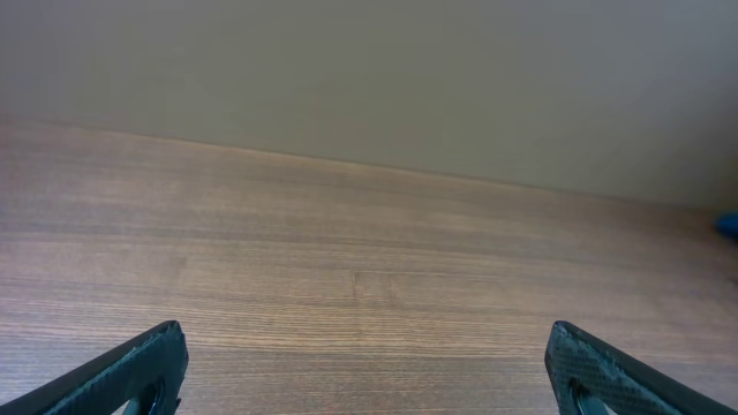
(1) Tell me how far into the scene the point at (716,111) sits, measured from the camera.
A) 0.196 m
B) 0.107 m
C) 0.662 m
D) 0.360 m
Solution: C)
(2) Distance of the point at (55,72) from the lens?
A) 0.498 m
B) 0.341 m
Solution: A)
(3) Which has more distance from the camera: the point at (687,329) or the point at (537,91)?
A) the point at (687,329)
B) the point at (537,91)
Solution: B)
